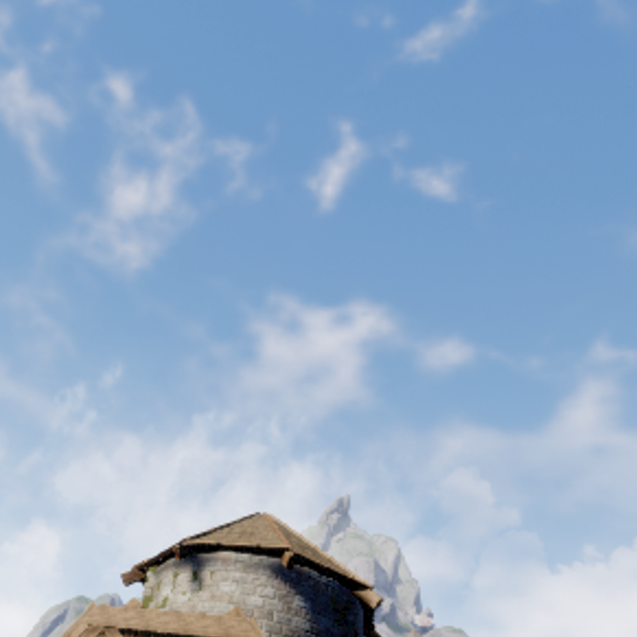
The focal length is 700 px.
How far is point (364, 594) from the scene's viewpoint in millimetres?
16713

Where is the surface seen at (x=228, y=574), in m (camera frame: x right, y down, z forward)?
(-2.19, 6.22, 15.60)

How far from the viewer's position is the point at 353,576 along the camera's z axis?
1703cm

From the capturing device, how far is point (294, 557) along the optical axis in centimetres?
1539

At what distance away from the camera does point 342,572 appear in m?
16.8

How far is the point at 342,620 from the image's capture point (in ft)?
53.1

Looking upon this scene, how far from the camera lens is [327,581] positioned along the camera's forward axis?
16.3m

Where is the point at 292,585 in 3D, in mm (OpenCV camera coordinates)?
(-760, 6427, 15739)

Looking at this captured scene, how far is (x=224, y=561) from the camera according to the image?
52.0ft

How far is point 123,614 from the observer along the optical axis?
11.8 metres

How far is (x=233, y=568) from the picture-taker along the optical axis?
15704 millimetres

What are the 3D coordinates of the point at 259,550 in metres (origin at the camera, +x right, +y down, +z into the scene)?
(-1.51, 5.69, 15.78)
